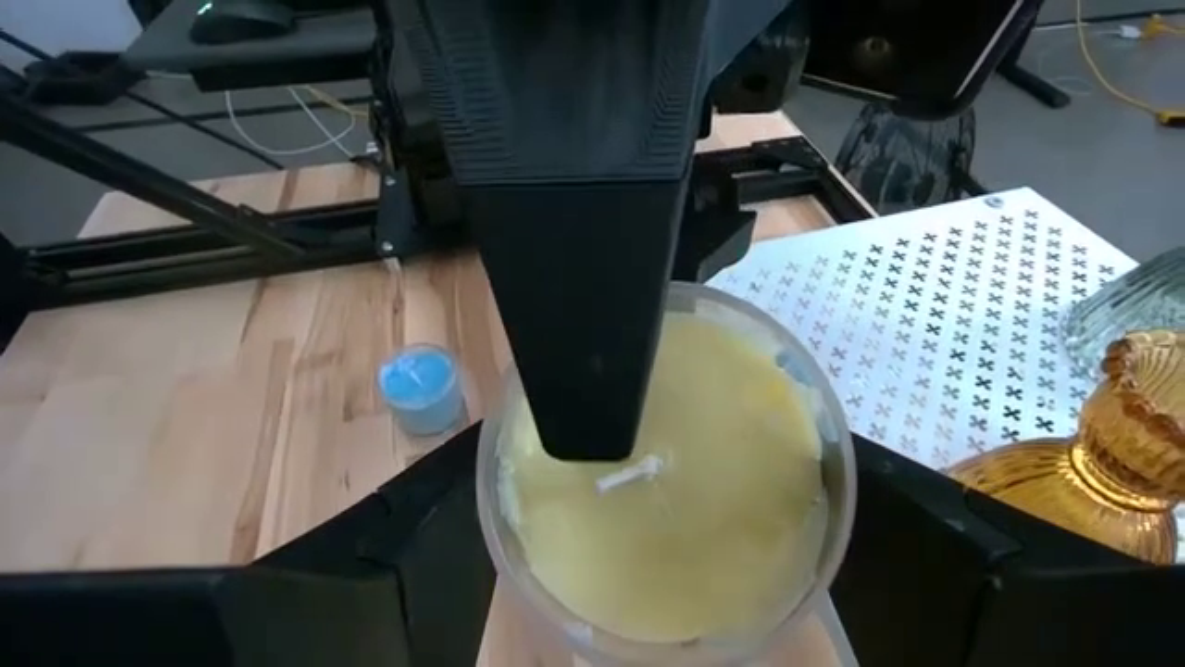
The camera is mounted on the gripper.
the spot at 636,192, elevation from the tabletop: 31 centimeters.
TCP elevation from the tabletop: 26 centimeters.
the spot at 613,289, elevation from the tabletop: 30 centimeters.
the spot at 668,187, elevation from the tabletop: 31 centimeters.
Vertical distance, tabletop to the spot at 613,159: 31 centimeters.
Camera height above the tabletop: 35 centimeters.
